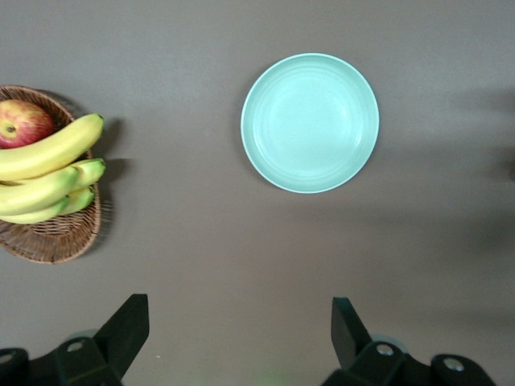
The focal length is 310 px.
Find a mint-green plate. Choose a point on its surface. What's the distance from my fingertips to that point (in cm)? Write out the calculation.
Where the fingertips would meet: pixel (240, 314), depth ≈ 16.4 cm
Mint-green plate: pixel (310, 123), depth ≈ 46.7 cm
Forward = object depth - fingertip depth = 46.7 - 16.4 = 30.3 cm
Right of the fingertips ≈ 8.5 cm
Down from the fingertips ≈ -17.2 cm
Straight-line distance = √(forward² + right² + down²) = √(30.3² + 8.5² + (-17.2)²) = 35.9 cm
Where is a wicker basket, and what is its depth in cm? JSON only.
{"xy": [56, 242], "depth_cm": 52.2}
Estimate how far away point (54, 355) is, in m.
0.100
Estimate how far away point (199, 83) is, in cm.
46.3
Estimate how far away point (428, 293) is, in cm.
54.2
